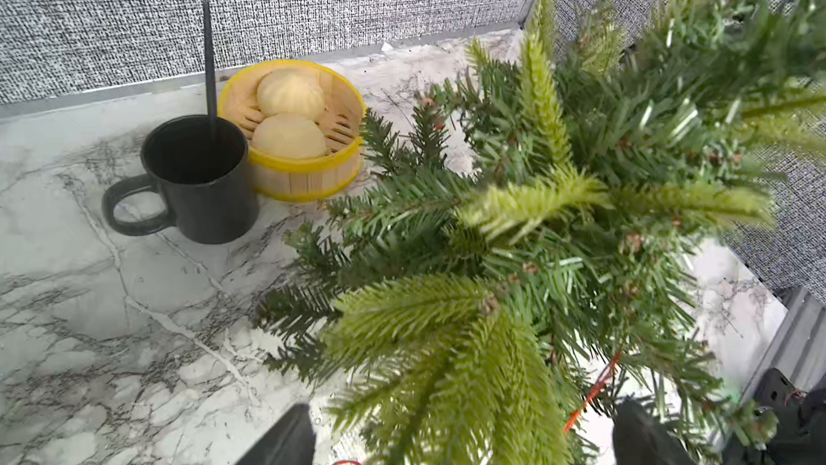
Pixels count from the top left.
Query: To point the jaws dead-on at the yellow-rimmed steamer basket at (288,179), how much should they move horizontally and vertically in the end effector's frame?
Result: Go 0.182 meters to the left and 0.073 meters down.
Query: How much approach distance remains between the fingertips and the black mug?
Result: Estimated 0.285 meters.
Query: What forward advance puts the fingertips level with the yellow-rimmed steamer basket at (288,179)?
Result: Around 0.317 meters forward.
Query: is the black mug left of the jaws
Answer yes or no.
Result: yes
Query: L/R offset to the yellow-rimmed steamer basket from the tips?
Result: 0.182 meters to the left, approximately.
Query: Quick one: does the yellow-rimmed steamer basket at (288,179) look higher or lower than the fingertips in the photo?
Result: In the photo, the yellow-rimmed steamer basket at (288,179) appears higher than the fingertips.
